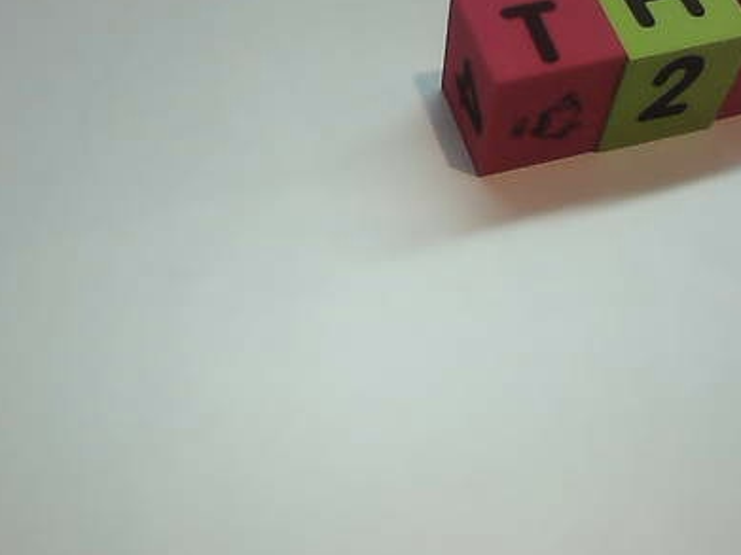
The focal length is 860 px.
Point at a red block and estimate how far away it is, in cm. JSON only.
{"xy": [533, 65], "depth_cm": 30.7}
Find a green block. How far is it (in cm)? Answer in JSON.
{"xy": [685, 31], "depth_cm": 31.4}
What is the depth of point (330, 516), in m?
0.28
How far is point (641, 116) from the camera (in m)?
0.34
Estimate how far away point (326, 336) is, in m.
0.32
